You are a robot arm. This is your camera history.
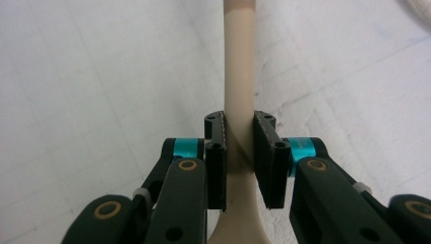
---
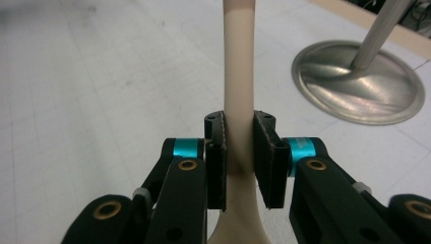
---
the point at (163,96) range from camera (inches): 10.4
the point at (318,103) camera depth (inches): 9.6
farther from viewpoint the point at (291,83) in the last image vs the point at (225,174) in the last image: point at (291,83) in the last image
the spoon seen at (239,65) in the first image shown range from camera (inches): 3.7
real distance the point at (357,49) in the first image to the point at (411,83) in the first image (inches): 1.6
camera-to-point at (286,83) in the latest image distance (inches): 10.6
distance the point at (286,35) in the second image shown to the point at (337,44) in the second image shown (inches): 2.8
